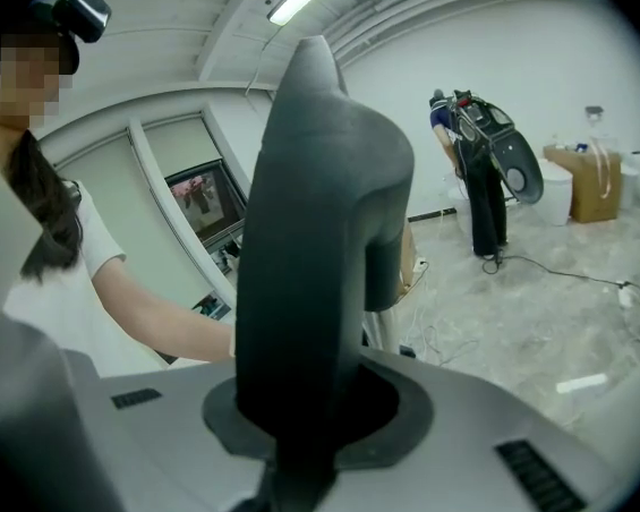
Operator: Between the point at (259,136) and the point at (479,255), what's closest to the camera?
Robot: point at (479,255)
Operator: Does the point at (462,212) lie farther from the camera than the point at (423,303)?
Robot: yes
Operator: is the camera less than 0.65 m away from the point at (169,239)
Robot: no
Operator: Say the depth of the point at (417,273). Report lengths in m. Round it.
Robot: 1.4
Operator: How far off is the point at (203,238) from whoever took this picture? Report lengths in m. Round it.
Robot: 1.6
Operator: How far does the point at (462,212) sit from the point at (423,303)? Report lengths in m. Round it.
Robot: 1.1
